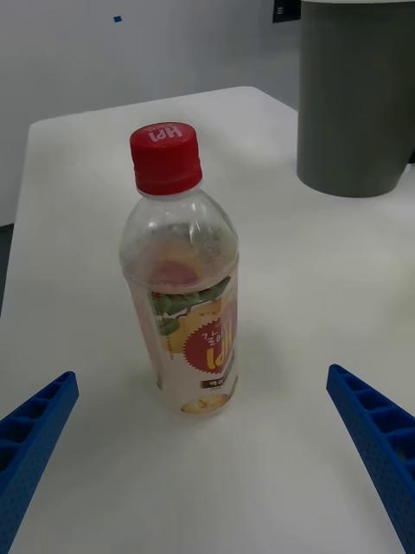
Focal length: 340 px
**Question:** If held right in front of the wrist camera, which would block more of the view, the red cap at x=160, y=158 or the bottle at x=179, y=260?
**Answer:** the bottle

**Question:** Pushing a blind up over this picture from the bottom, which disappears first: the bottle at x=179, y=260 or the red cap at x=160, y=158?
**Answer:** the bottle

